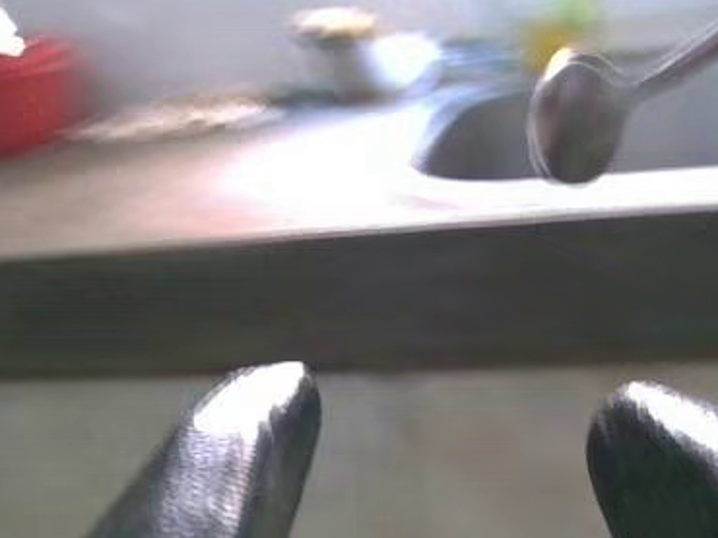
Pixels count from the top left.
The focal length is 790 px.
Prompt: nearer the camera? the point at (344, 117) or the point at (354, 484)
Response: The point at (354, 484).

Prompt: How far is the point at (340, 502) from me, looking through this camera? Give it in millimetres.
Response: 495 millimetres.

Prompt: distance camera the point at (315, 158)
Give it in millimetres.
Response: 600 millimetres.

